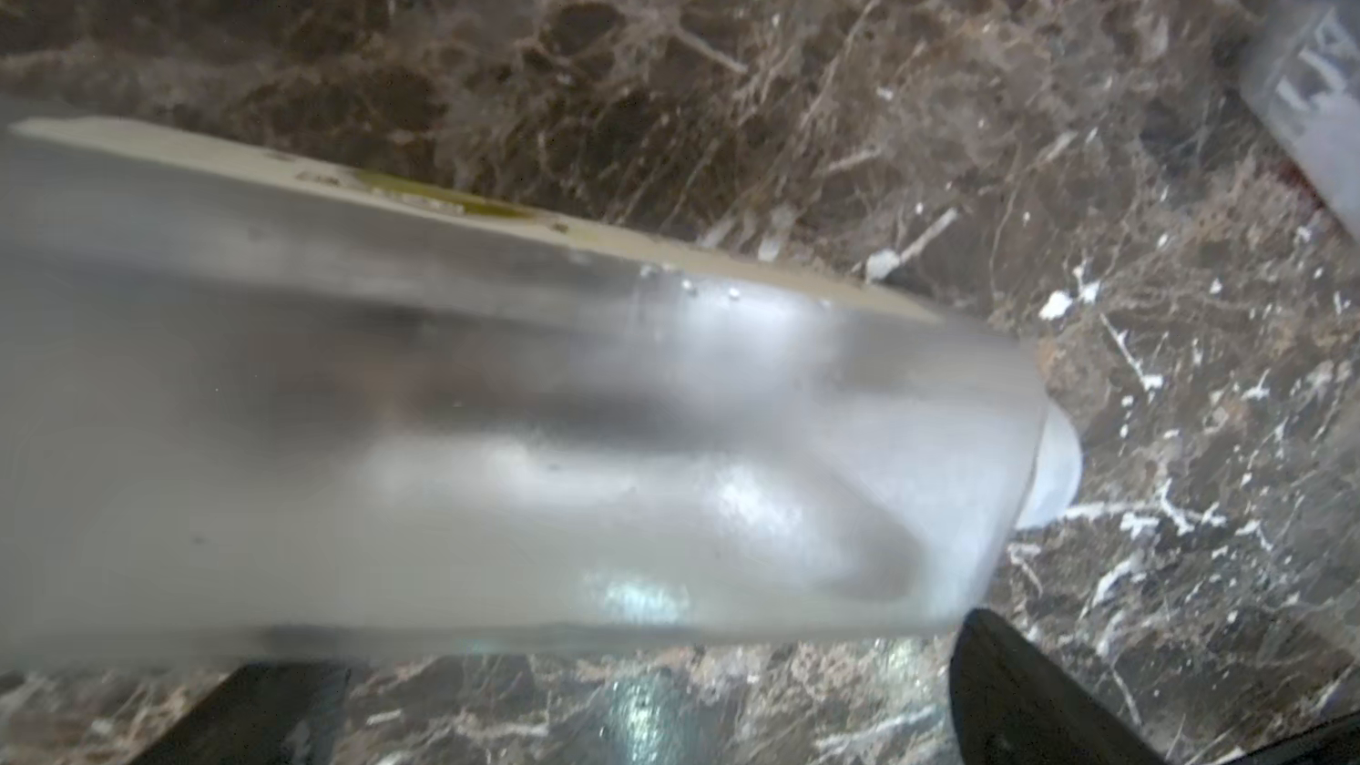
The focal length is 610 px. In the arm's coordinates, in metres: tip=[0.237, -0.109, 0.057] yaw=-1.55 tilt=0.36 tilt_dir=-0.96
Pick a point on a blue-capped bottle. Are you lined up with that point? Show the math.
Blue-capped bottle: pixel (1357, 17)
Spot straight below the gripper: (575, 472)
Error right in the picture ≈ 0.231 m
Error up in the picture ≈ 0.102 m
Picture right, in the arm's axes = (cos(yaw), sin(yaw)) = (cos(-1.55), sin(-1.55)) = (0.021, -1.000)
Picture up, in the arm's axes = (-sin(yaw), cos(yaw)) = (1.000, 0.021)
Move = error right × picture right + error up × picture up = 0.231 × (0.021, -1.000) + 0.102 × (1.000, 0.021) = (0.107, -0.229) m
Goal = tip + move = (0.237, -0.109) + (0.107, -0.229) = (0.344, -0.338) m
Distance to move = √(0.107² + (-0.229)²) = 0.253 m
Lined up (within 0.02 m)? 0.253 ≥ 0.02, so no
